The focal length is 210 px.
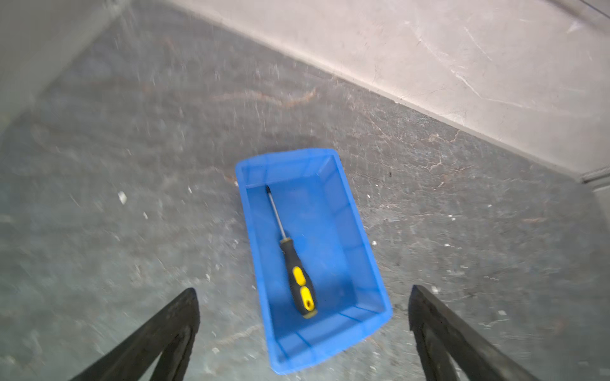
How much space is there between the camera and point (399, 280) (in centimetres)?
31.2

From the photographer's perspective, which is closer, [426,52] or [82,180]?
[82,180]

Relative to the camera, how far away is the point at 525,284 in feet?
1.224

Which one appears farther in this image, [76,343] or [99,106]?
[99,106]

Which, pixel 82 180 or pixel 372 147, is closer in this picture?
pixel 82 180

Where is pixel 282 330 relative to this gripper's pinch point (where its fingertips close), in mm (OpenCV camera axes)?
(-24, 110, 153)

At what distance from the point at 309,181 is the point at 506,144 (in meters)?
0.534

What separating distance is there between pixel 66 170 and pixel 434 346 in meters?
0.376

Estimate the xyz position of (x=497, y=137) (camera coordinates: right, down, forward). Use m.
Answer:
(0.471, -0.101, 0.519)

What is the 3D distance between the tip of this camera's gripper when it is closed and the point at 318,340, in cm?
15.1

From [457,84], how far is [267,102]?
1.274 ft

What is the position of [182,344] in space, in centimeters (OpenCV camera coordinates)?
(-4.8, 6.0, 8.4)

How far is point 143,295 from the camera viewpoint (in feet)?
0.741

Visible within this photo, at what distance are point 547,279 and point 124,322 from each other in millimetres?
653

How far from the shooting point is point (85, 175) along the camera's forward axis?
25.4 cm

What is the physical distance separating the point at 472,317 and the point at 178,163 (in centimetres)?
47.6

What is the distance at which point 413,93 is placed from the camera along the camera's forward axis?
47.5 centimetres

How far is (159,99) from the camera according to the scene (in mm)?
316

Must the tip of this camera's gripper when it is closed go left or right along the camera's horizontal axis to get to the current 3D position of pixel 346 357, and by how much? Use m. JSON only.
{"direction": "right", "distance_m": 0.051}

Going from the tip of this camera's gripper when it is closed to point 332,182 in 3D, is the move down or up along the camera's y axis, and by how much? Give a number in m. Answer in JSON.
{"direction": "up", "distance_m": 0.050}

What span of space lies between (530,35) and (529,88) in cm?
11.0

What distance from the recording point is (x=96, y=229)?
9.33 inches

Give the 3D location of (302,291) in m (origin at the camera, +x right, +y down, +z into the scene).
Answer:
(-0.002, 0.120, 0.248)

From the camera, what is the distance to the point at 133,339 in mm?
65

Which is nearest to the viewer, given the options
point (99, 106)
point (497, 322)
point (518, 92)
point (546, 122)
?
point (99, 106)

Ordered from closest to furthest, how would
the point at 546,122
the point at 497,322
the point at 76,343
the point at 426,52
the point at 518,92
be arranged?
1. the point at 76,343
2. the point at 497,322
3. the point at 426,52
4. the point at 518,92
5. the point at 546,122

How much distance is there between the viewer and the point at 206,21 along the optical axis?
404mm
